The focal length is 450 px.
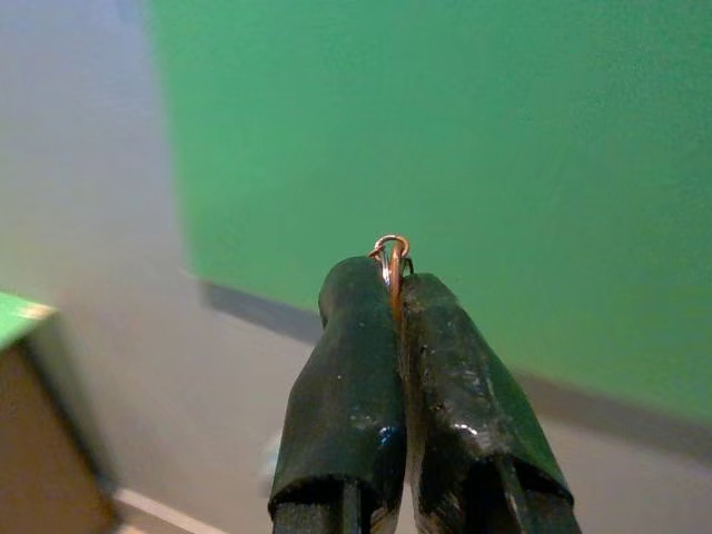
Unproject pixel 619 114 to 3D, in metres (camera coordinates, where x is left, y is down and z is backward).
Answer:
(-0.141, -0.080, -0.237)

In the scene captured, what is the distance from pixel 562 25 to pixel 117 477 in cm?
96.9

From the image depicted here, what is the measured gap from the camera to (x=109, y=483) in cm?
83.8

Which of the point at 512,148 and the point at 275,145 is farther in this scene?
the point at 275,145

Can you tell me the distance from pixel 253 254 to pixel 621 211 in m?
0.27

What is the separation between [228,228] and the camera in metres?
0.38

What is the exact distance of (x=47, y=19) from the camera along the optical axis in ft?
1.17

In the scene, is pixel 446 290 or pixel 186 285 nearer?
pixel 446 290

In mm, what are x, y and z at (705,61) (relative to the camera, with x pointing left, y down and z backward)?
(-169, -97, -214)

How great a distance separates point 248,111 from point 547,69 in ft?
0.64

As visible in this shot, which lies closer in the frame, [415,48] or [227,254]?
[415,48]

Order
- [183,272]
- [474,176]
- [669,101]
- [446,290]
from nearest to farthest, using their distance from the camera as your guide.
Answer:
[446,290]
[669,101]
[474,176]
[183,272]

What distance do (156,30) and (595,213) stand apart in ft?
1.04

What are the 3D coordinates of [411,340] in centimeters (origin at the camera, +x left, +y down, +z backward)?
(-0.9, 1.2, -7.2)

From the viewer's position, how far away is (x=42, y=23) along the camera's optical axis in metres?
0.36

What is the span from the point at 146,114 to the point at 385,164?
205mm

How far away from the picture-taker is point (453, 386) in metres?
0.06

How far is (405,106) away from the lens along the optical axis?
0.28 m

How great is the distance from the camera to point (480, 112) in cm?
26.2

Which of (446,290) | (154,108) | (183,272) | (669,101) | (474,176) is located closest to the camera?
(446,290)

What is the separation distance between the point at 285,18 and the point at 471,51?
11.6 centimetres

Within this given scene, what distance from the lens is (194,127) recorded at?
0.34m

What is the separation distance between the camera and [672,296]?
27.1 centimetres
